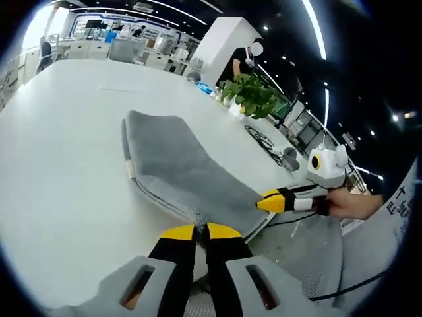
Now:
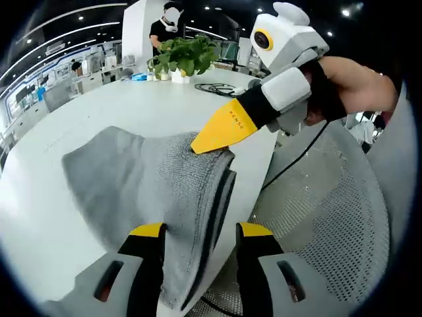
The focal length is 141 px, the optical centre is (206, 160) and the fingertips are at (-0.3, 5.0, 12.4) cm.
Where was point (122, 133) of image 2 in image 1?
[190, 133]
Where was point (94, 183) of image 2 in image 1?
[156, 152]
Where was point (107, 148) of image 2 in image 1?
[175, 135]
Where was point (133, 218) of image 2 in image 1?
[184, 203]
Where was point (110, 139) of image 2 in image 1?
[179, 129]
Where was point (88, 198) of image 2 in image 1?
[147, 159]
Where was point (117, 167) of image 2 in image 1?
[180, 155]
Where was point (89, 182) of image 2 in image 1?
[150, 148]
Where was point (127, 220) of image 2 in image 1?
[177, 201]
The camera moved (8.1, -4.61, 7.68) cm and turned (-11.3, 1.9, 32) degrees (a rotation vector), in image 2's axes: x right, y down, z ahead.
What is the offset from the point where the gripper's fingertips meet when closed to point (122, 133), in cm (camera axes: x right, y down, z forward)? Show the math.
Match in image 1: (190, 133)
Lens distortion: too large to triangulate
Depth ≈ 26.9 cm
Right of the camera ≈ -18.8 cm
Down from the camera ≈ -6.2 cm
Offset = (right, down, depth) − fingertips = (-18.8, -6.2, 26.9) − (-0.3, 5.0, 12.4) = (-18.5, -11.2, 14.5) cm
Between the fingers? no
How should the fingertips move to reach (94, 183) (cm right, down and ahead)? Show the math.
Match in image 1: (156, 152)
Lens distortion: too large to triangulate
Depth ≈ 18.9 cm
Right of the camera ≈ -19.9 cm
Down from the camera ≈ 4.0 cm
Offset = (right, down, depth) − fingertips = (-19.9, 4.0, 18.9) − (-0.3, 5.0, 12.4) = (-19.6, -1.0, 6.5) cm
Between the fingers? no
